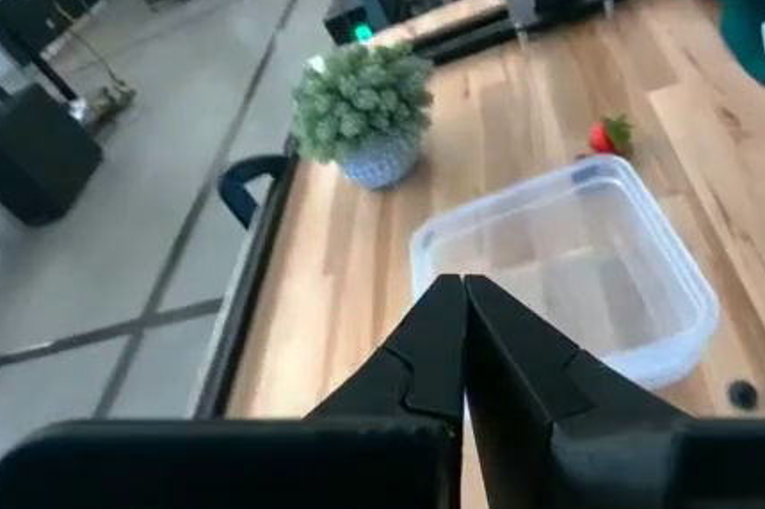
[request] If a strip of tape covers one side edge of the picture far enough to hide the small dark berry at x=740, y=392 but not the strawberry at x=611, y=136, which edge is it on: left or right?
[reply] Right.
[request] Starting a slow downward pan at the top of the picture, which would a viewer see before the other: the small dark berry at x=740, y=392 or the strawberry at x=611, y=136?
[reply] The strawberry.
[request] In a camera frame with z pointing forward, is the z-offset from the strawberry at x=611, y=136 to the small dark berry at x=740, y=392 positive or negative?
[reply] Negative.
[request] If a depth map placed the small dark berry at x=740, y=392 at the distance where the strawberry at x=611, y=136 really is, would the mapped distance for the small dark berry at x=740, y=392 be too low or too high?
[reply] Too high.
